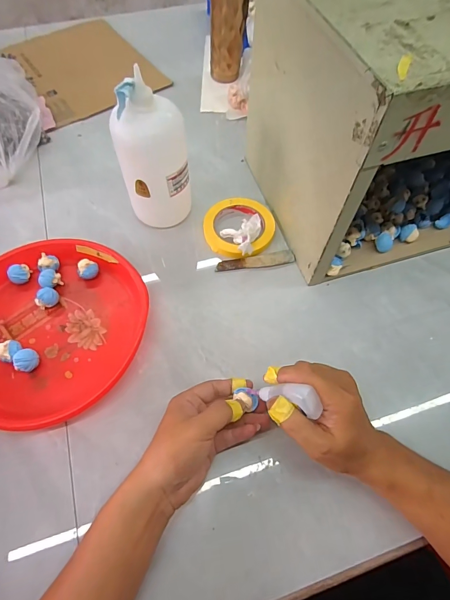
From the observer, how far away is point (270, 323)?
472 mm

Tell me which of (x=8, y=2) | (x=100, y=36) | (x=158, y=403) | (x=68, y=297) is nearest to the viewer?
(x=158, y=403)

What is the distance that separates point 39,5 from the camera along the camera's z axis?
156.9 cm

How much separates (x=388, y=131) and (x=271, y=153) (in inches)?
9.57

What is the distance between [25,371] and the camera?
1.391 feet

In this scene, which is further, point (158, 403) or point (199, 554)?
point (158, 403)

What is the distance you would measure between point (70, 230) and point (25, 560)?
1.396ft

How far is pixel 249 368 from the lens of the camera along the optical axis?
0.447 metres

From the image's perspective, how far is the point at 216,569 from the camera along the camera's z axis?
13.82 inches

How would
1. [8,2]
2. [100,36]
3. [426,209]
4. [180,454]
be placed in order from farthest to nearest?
1. [8,2]
2. [100,36]
3. [426,209]
4. [180,454]

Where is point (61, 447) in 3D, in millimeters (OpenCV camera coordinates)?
(-188, 170, 402)

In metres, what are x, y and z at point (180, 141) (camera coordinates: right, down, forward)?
(-0.059, -0.208, 0.460)

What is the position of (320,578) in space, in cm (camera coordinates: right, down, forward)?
(9.5, 27.7, 34.8)

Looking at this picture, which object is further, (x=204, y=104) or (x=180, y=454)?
(x=204, y=104)

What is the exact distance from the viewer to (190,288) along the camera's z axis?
0.505 meters

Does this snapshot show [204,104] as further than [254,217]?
Yes

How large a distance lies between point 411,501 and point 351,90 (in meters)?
0.386

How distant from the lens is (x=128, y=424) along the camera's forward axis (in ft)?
1.349

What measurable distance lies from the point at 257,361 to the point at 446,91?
329 mm

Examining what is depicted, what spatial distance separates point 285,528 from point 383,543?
10.3 centimetres

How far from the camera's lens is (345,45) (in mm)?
300

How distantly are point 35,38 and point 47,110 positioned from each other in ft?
0.968

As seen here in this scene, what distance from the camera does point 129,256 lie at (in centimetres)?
53.4
